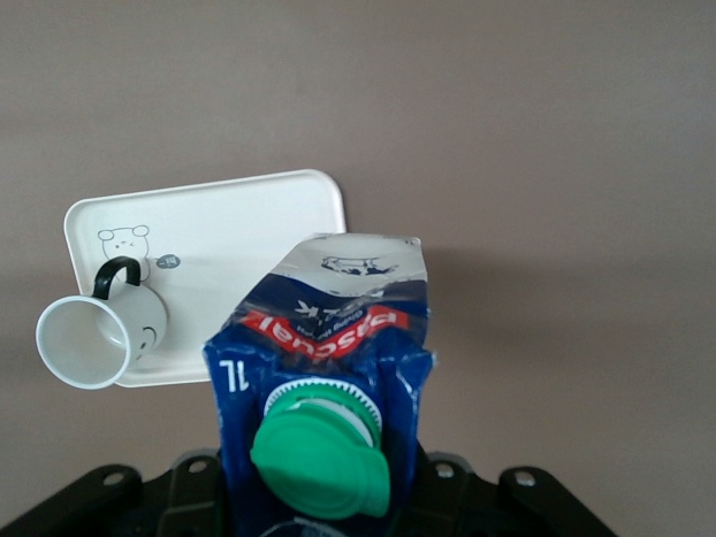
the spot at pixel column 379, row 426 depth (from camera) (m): 0.10
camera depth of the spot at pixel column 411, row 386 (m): 0.11
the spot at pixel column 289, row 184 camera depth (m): 0.47
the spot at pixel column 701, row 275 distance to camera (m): 0.46
